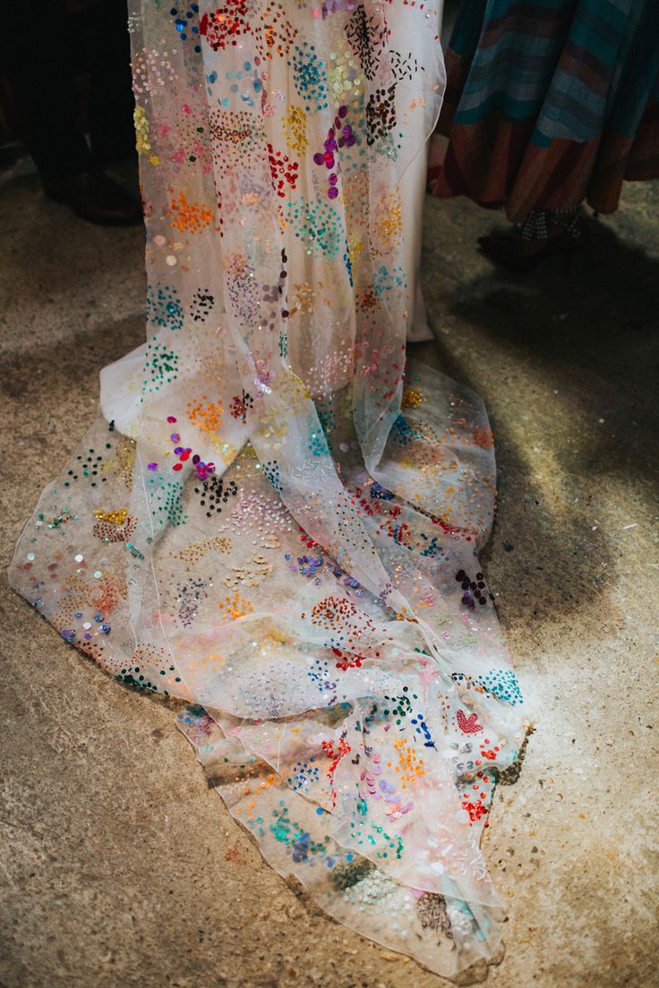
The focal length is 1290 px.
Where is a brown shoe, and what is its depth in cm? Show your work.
Position in the image: (95, 199)
Opposite edges: (45, 181), (141, 216)
Size in pixels = √((141 − 45)² + (216 − 181)²) = 102 px
Physical size ≈ 21.0 cm
Depth = focal length × physical size ÷ size in pixels = 1290 × 21.0 ÷ 102 = 265.6 cm
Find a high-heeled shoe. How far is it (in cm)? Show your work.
Position in the image: (533, 258)
Opposite edges: (483, 253), (587, 242)
Size in pixels = √((587 − 483)² + (253 − 242)²) = 105 px
Physical size ≈ 21.0 cm
Depth = focal length × physical size ÷ size in pixels = 1290 × 21.0 ÷ 105 = 258.0 cm
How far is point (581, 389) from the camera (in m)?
2.411
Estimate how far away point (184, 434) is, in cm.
221.8
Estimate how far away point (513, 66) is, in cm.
224.2
